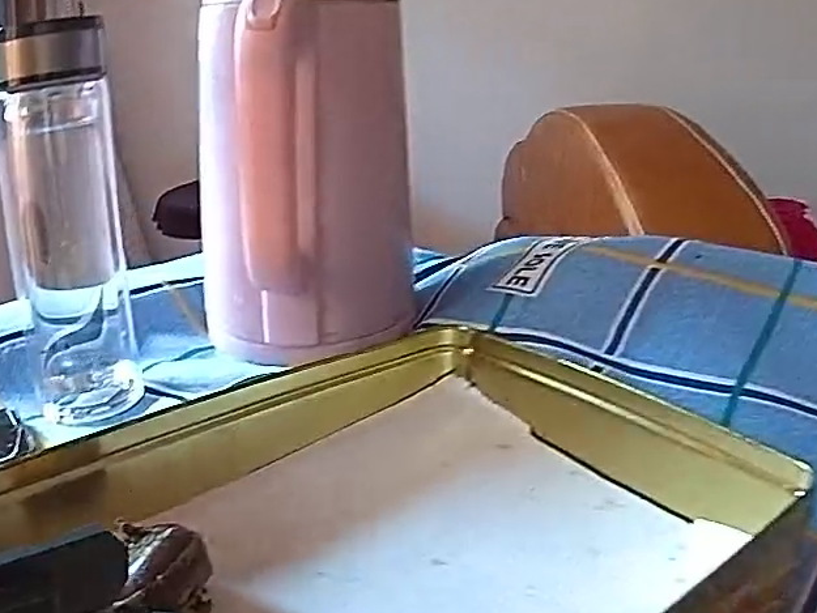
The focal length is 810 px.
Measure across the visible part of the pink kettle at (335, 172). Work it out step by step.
Real span ~ 12.9 cm
Edge pixels: (199, 178), (409, 169)
Span in the image = sqrt((409 - 199)**2 + (178 - 169)**2) = 210 px
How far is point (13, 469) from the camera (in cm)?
26.4
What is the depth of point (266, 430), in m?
0.336
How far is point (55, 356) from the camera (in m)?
0.404
